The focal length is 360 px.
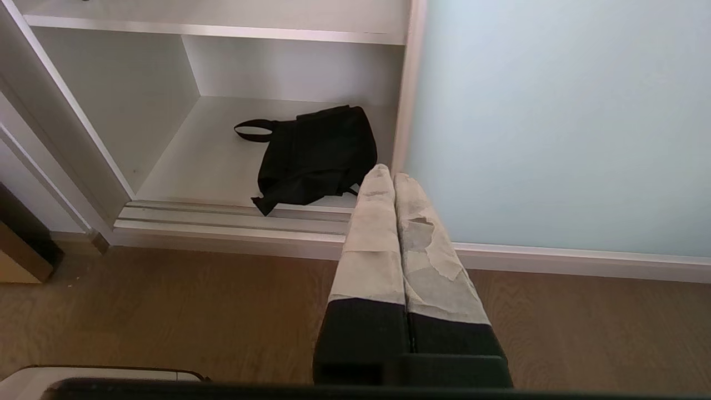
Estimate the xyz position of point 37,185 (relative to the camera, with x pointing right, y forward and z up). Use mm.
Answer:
(-629, 705, 32)

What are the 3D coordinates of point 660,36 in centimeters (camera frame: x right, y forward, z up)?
(39.4, 45.5, 21.3)

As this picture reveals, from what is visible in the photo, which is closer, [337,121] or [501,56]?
[501,56]

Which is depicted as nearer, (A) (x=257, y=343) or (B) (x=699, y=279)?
(A) (x=257, y=343)

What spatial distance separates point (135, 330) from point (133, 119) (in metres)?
0.485

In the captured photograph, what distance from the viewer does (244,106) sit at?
44.80 inches

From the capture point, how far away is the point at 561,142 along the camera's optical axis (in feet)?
1.922

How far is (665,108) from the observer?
530 mm

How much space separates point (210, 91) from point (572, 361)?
123.8cm

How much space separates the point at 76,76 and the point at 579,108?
2.934 feet

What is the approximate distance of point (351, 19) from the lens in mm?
583

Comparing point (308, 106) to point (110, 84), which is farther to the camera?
point (308, 106)

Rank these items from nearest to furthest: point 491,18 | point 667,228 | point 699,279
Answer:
point 491,18 < point 667,228 < point 699,279

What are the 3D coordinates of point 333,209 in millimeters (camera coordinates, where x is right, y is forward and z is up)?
(-53, 869, -19)

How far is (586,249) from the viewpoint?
79.9 cm

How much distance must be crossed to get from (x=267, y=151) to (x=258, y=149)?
8.2 cm

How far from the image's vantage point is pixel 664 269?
82.2 centimetres

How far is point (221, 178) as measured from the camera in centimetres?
93.0

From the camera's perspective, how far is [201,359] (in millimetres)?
707

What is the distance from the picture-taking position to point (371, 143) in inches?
35.91

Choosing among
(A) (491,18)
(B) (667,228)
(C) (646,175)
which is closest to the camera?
(A) (491,18)

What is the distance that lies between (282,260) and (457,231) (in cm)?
41.1

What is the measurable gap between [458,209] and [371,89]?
1.907 feet
